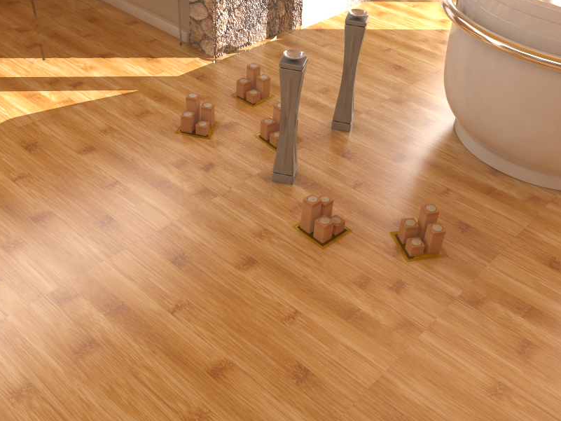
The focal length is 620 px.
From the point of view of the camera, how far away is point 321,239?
197 cm

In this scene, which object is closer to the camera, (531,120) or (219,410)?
(219,410)

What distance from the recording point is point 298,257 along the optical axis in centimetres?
192

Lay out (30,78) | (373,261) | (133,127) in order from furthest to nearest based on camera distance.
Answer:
(30,78), (133,127), (373,261)

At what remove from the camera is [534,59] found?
183cm

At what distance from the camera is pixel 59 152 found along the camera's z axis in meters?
2.28

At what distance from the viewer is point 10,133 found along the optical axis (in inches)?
92.8

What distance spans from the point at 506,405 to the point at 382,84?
1684 millimetres

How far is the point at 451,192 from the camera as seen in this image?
2232mm

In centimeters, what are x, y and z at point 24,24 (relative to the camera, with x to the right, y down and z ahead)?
(-128, -93, 312)

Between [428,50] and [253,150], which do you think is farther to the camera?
[428,50]

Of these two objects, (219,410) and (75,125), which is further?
(75,125)

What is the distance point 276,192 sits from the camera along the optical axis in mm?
2171

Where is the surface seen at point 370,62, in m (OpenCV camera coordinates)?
(0.44, -0.72, 3.02)

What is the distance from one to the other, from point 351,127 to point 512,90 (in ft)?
2.27

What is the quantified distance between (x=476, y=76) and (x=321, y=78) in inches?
35.3

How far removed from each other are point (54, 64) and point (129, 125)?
2.12ft

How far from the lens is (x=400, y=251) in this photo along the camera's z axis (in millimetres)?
1969

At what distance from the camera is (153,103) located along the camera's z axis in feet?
8.51

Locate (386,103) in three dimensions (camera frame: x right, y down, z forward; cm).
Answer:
(46, -47, 271)

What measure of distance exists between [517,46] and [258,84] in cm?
113

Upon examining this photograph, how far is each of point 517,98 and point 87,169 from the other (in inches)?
58.5

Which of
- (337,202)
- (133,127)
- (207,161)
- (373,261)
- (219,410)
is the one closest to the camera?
(219,410)
